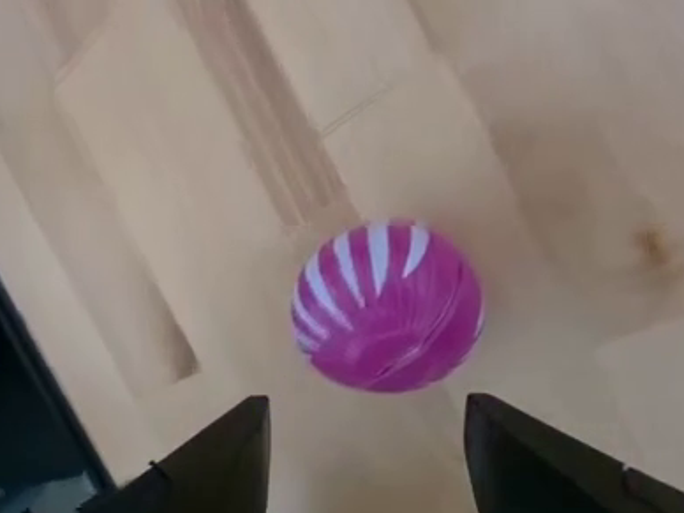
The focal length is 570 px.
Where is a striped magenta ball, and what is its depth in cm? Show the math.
Location: (388, 305)
Opposite edges: (293, 306), (480, 306)
Size in the image = 480 - 293 = 187 px
Real size ~ 5.0 cm
Distance = focal length * real size / size in the image = 570 * 5.0 / 187 = 15.2 cm
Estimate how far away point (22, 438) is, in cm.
71.8
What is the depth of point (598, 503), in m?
0.064
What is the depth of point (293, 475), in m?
0.235
